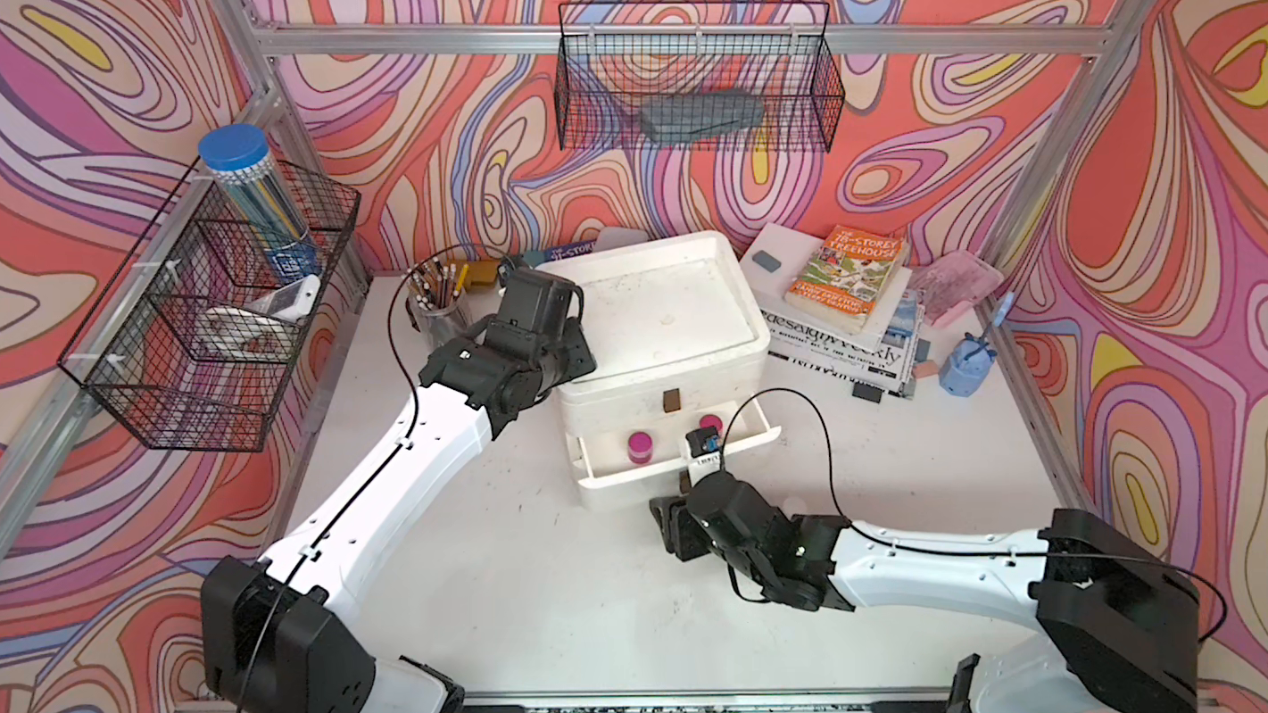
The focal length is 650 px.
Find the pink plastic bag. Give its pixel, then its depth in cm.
(945, 286), 119.3 cm
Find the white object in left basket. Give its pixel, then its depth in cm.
(264, 327), 72.2 cm
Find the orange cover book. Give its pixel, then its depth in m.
(846, 276), 1.050 m
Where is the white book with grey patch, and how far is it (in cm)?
(772, 261), 111.3 cm
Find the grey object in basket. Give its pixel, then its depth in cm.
(659, 116), 102.3 cm
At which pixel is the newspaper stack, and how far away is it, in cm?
(890, 367), 104.1 cm
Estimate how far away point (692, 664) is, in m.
0.818
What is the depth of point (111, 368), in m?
0.638
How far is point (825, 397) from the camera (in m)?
1.057
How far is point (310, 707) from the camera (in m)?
0.406
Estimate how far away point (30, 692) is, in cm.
59.5
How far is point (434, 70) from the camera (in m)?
0.964
